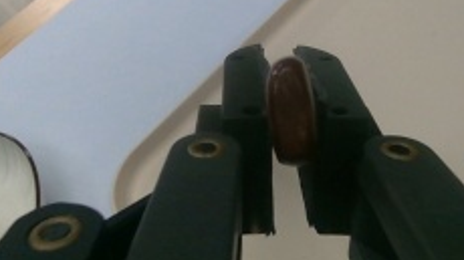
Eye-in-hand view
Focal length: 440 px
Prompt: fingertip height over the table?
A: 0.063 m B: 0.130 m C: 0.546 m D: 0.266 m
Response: B

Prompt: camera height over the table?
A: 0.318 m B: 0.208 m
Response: B

